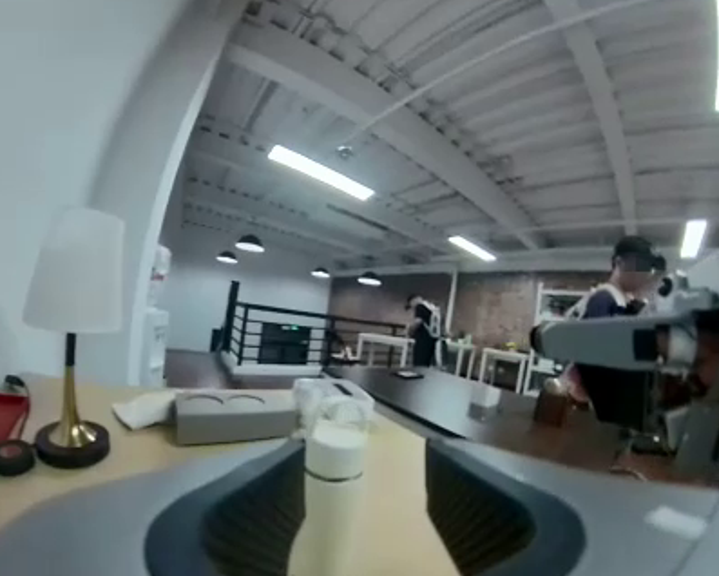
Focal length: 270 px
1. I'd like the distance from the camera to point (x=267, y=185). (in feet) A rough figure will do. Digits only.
13
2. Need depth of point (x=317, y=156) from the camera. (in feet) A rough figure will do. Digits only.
11
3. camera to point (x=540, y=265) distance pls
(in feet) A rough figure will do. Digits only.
13
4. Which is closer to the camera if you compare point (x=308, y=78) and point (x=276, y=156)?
point (x=308, y=78)
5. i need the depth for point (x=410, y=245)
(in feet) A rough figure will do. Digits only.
17
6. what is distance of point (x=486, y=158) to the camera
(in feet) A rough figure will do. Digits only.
9
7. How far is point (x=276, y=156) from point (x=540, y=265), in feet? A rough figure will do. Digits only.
14
